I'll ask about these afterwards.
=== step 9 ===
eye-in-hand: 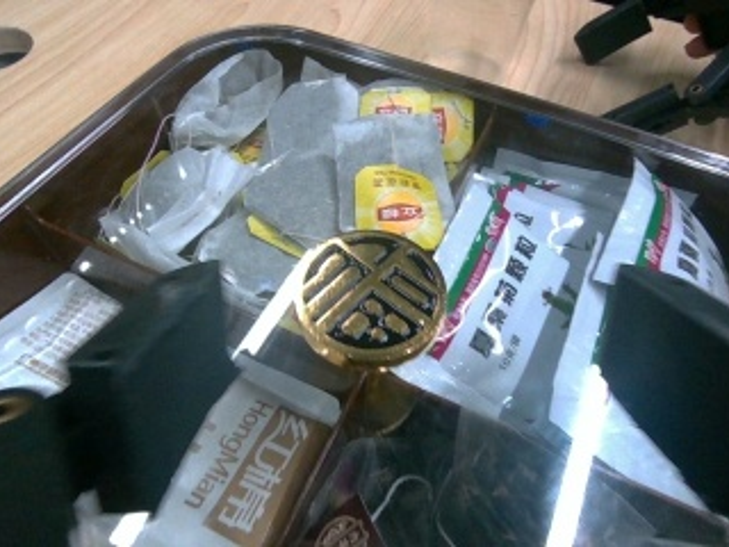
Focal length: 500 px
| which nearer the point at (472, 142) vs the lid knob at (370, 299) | The lid knob at (370, 299). |
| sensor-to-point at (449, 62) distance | 31.1 cm. |
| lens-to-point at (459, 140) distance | 19.9 cm. |
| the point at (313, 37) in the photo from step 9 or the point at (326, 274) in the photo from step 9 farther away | The point at (313, 37) in the photo from step 9. |
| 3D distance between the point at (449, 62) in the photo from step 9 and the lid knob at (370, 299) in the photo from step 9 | 25.5 cm. |
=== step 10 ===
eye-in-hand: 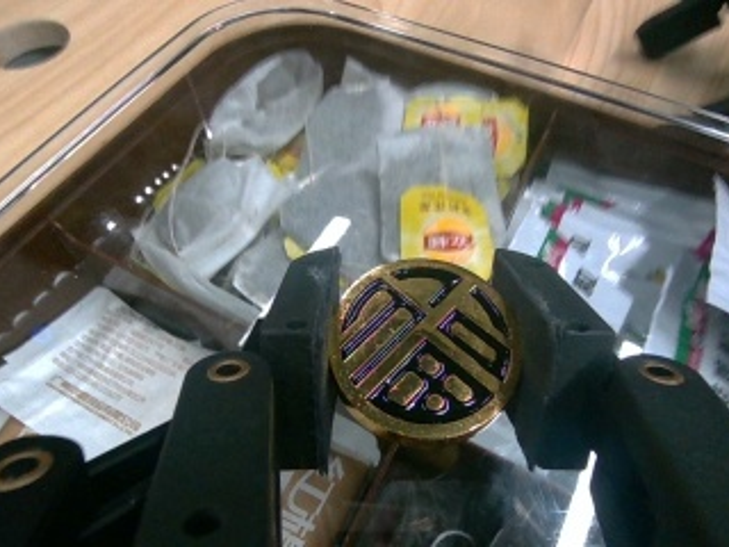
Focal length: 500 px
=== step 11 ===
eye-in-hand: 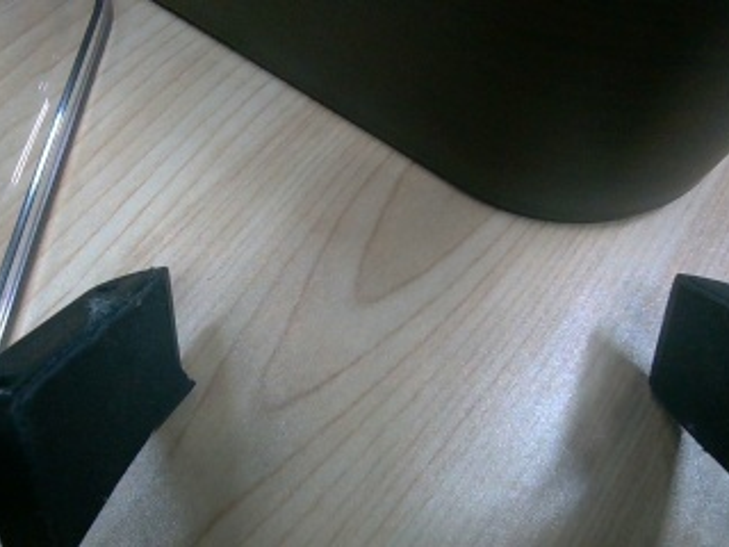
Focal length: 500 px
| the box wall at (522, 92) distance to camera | 8.1 cm. |
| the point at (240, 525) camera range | 8.5 cm. |
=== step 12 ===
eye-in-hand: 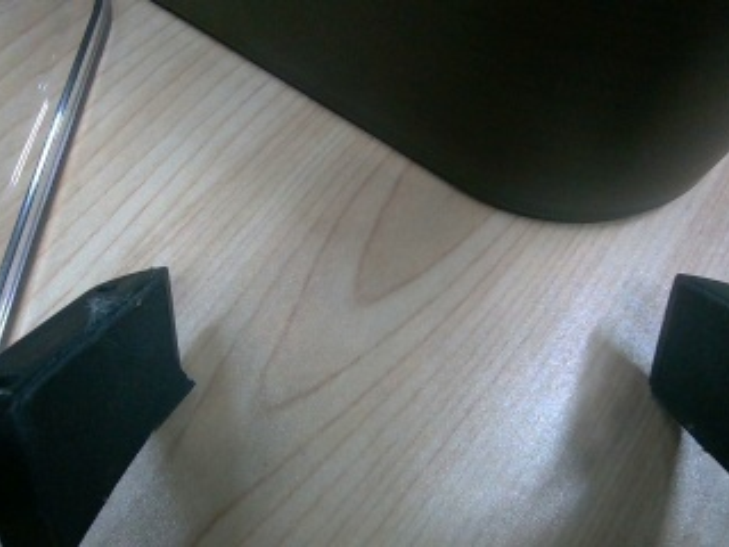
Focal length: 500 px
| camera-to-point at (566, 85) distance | 7.6 cm. |
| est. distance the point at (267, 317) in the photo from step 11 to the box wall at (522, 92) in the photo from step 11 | 6.3 cm. |
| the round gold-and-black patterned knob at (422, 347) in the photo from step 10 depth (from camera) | 8.8 cm. |
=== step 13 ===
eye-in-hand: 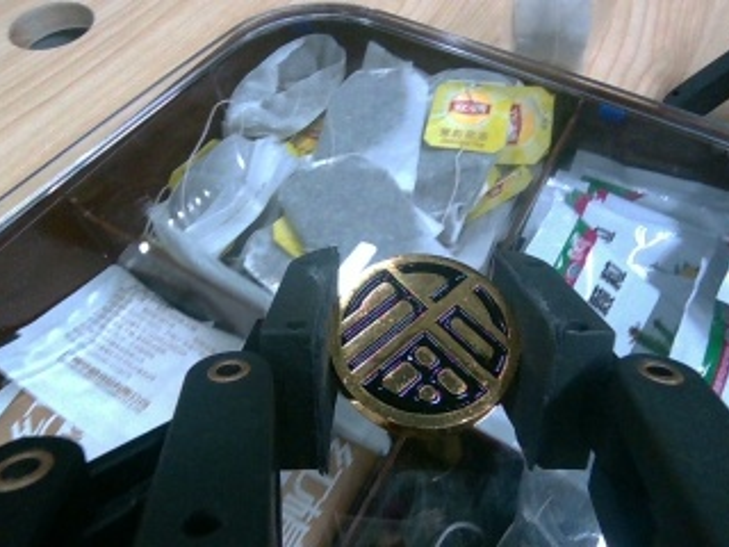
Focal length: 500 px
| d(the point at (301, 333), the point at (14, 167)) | 24.0 cm. |
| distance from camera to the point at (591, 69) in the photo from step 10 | 28.6 cm. |
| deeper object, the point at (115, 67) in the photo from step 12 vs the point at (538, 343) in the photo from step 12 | The point at (115, 67) in the photo from step 12. |
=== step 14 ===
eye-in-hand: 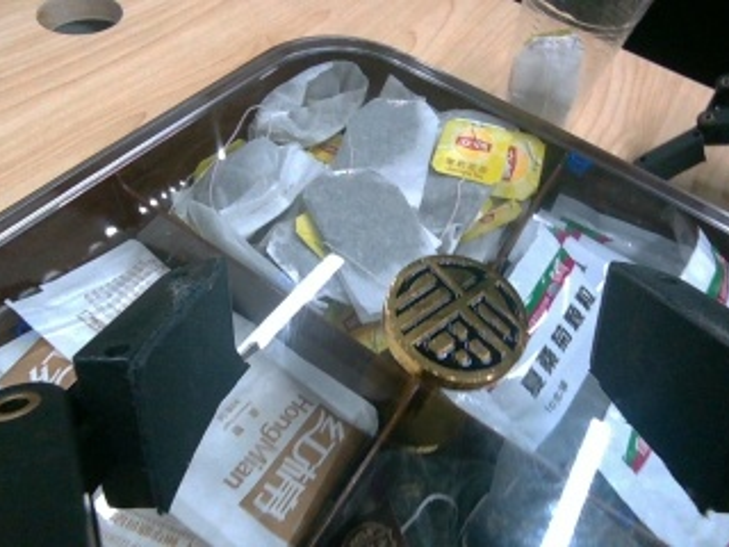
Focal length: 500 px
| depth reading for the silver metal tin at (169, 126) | 17.8 cm. |
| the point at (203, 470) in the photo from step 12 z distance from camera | 8.9 cm. |
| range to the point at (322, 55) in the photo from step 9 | 21.3 cm. |
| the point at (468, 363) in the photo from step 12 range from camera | 9.7 cm. |
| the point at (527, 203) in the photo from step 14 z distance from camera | 19.8 cm. |
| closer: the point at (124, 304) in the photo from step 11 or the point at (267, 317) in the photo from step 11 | The point at (124, 304) in the photo from step 11. |
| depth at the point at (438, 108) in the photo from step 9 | 20.1 cm. |
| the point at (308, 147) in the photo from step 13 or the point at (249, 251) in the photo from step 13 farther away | The point at (308, 147) in the photo from step 13. |
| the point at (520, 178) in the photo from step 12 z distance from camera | 9.8 cm. |
